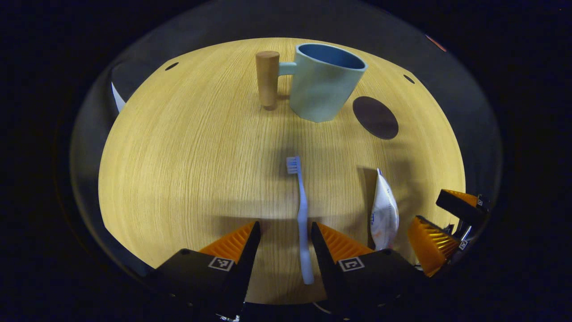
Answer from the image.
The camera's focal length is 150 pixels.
Query: In this picture, how far from the camera is the spot at pixel (305,145)? No need to be exact.
Result: 0.15 m
Query: From the camera's point of view, is the spot at pixel (174,177) or the spot at pixel (239,85) farther away?
Result: the spot at pixel (239,85)
Query: Please tell me the depth of the spot at pixel (225,195) as seen from the camera. No need to be exact.
Result: 0.13 m
Query: The spot at pixel (345,117): less than 0.3 m from camera? (Y/N)
Result: Y
Query: For this image, determine the depth of the spot at pixel (209,112). No need to be exact.
Result: 0.15 m
Query: Between the spot at pixel (345,117) and the spot at pixel (225,195), how far is it? No need to be exact.
Result: 0.17 m
Query: Give the depth of the spot at pixel (186,219) relative to the camera. No need to be exact.
Result: 0.11 m
